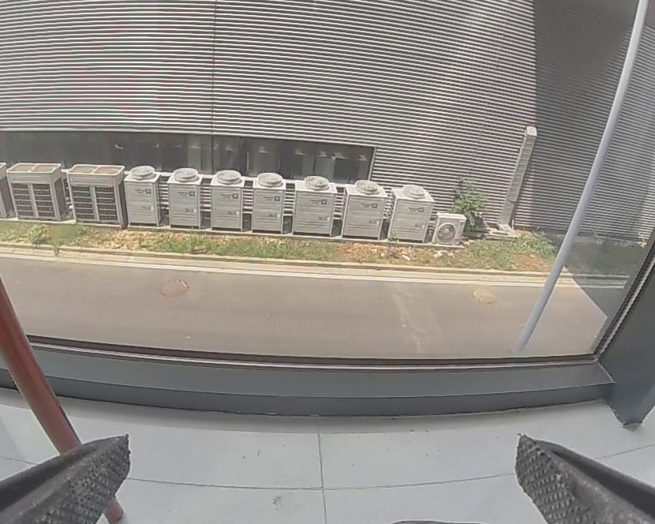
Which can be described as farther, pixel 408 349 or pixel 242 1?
pixel 408 349

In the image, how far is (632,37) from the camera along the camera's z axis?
1.585 feet

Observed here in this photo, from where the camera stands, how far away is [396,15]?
45.6 centimetres

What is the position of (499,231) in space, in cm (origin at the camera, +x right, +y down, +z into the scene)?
(27.9, -4.8, 63.7)

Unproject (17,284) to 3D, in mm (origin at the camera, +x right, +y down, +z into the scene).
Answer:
(-532, 43, 597)

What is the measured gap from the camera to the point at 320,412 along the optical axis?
69.6 cm

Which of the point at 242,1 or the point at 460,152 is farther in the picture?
the point at 460,152

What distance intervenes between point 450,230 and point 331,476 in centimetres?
42.7

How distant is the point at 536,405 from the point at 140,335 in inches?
30.37

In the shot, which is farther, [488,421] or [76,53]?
[488,421]

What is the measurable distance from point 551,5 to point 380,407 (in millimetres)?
684

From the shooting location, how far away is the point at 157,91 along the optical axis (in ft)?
1.556

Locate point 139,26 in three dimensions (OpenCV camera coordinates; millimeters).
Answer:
(-230, -290, 429)

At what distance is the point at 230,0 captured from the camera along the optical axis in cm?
42.7

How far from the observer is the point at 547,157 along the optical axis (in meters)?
0.577

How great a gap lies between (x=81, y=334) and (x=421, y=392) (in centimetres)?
61.8

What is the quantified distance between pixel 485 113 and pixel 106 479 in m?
0.587

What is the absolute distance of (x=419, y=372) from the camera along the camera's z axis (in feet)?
2.450

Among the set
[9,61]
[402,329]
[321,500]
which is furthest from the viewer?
[402,329]

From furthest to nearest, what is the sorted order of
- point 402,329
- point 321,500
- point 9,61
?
1. point 402,329
2. point 321,500
3. point 9,61

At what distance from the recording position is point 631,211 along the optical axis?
25.46 inches

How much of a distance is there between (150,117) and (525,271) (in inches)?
25.48

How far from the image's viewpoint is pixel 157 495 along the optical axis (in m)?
0.526
